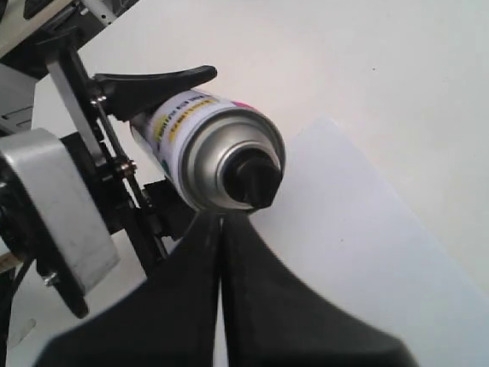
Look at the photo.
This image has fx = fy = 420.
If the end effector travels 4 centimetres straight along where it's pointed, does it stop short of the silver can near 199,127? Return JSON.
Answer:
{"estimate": true}
